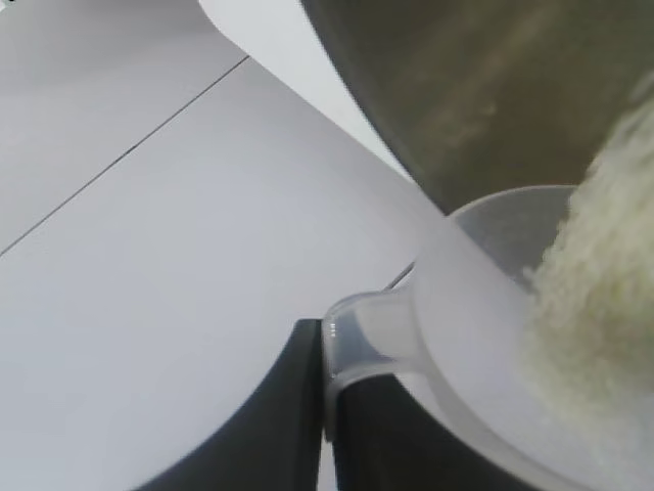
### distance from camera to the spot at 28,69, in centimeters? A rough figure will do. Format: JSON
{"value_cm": 59}

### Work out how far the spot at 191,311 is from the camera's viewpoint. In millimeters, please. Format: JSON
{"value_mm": 474}

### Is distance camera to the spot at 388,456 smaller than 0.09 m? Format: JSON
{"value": true}

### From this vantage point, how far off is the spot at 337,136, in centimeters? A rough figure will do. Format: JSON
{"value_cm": 51}

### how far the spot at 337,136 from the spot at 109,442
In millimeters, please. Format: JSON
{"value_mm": 338}

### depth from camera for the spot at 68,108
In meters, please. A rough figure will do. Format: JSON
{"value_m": 0.57}

